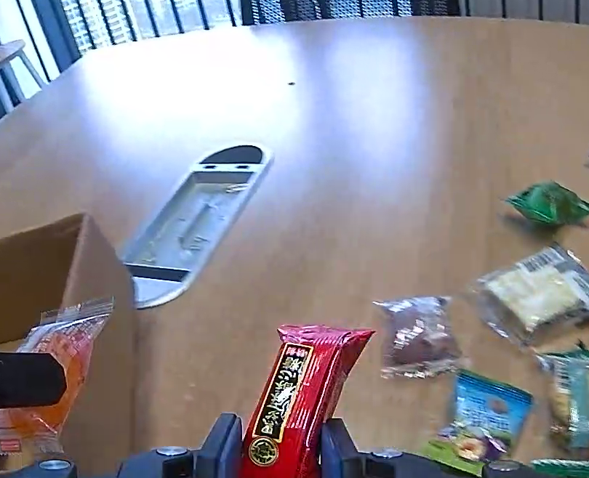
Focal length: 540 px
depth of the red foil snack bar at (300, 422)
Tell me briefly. The camera is 4.9 in from the red foil snack bar at (300, 422).
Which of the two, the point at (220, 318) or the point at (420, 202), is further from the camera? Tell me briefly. The point at (420, 202) is deeper.
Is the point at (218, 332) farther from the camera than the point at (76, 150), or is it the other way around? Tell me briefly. The point at (76, 150) is deeper.
